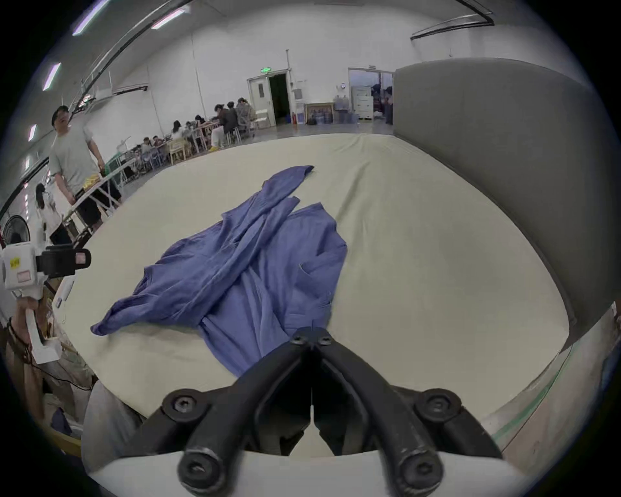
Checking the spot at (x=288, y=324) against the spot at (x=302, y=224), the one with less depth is the spot at (x=288, y=324).
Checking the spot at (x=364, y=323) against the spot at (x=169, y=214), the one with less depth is the spot at (x=364, y=323).
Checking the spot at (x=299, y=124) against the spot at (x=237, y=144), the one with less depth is the spot at (x=237, y=144).
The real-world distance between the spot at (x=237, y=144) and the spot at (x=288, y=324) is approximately 512.5 cm.
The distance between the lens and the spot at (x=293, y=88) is 468.2 cm.
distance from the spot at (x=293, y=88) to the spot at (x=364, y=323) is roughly 715.6 cm
